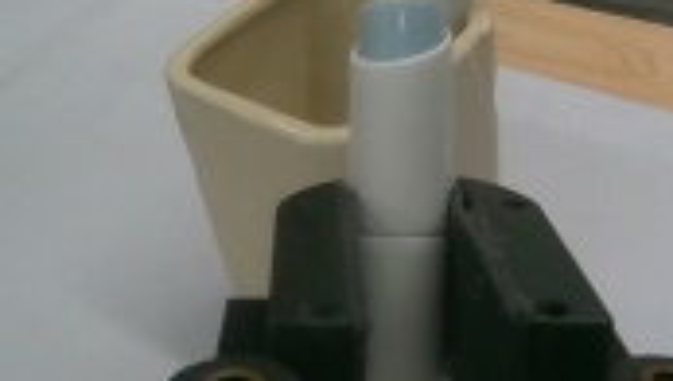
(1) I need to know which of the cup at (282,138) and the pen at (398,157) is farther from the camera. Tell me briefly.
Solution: The cup is deeper.
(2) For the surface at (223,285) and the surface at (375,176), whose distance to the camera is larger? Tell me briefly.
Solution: The surface at (223,285) is the more distant one.
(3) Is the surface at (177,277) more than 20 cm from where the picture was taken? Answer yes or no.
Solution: yes
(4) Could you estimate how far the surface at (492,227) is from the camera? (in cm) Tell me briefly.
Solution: That's 9.0 cm.
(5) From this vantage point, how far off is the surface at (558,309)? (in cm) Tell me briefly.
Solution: Estimated at 7.6 cm.
